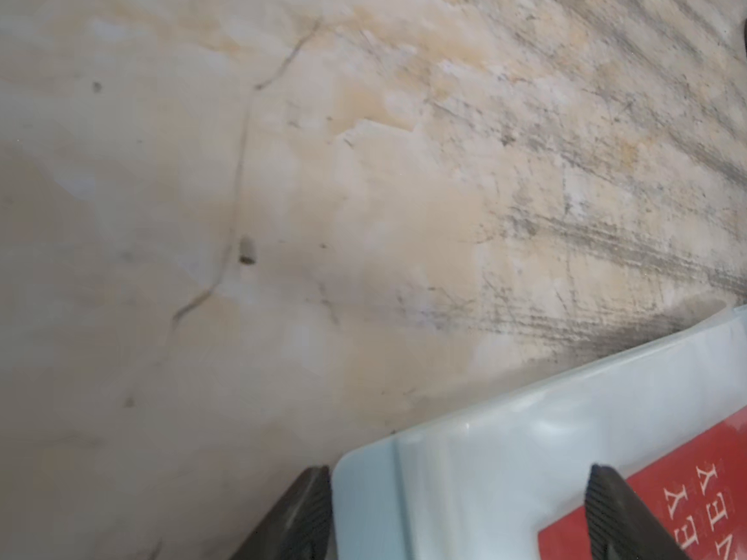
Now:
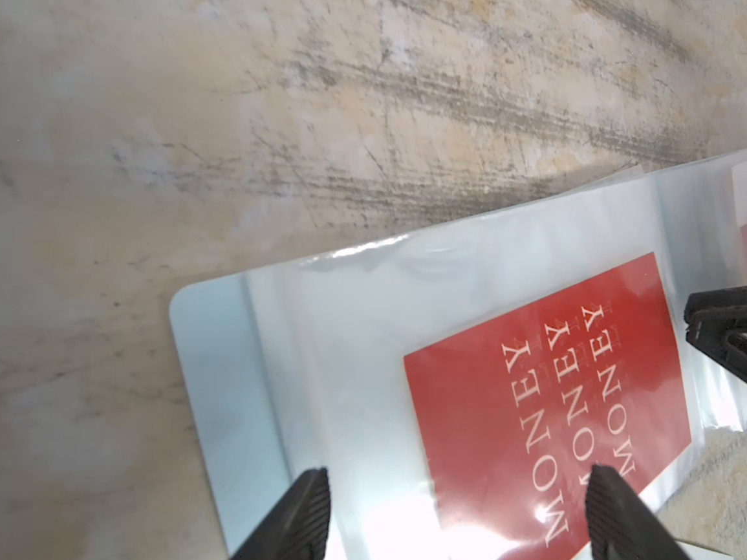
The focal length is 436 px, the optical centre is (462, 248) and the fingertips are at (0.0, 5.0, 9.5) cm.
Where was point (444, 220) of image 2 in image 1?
[593, 362]
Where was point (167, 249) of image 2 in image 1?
[427, 381]
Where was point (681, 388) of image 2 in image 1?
out of view
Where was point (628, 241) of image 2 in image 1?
[731, 391]
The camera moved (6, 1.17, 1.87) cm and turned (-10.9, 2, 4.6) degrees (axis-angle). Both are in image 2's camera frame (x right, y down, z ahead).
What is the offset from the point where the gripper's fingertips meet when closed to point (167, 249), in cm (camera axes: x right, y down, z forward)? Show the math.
In image 1: (427, 381)
Lens distortion: small
Corrected for the turn = (427, 381) rotated by (10.9, -2, -4.6) degrees = (420, 298)
Parallax in x = 420 − 167 = 253 px
Pixels from centre = 420 − 462 = -42 px
Depth = (focal length × move right − pixels from centre × move ahead) / parallax = (436 × 6 − (-42) × 1.87) / 253 = (2616 − (-78.54)) / 253 = 2694.54 / 253 = 10.7 cm
Right of the camera = (x − centre x) × depth / focal length = (167 − 462) × 10.7 / 436 = -7.2 cm
Down from the camera = (y − centre y) × depth / focal length = (249 − 248) × 10.7 / 436 = 0.0 cm
From the fingertips = (right, down, depth) − fingertips = (-7.2, 0.0, 10.7) − (0.0, 5.0, 9.5) = (-7.2, -5.0, 1.2) cm
If I closed now, would that point be between the fingertips? no
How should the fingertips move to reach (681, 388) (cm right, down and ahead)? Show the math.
In image 1: out of view, so can't triangulate
Estimated depth ≈ 21.1 cm
Right of the camera ≈ 10.6 cm
Down from the camera ≈ 6.4 cm
From the fingertips = (right, down, depth) − fingertips = (10.6, 6.4, 21.1) − (0.0, 5.0, 9.5) = (10.6, 1.4, 11.6) cm
If I closed now, would that point be between the fingertips? no
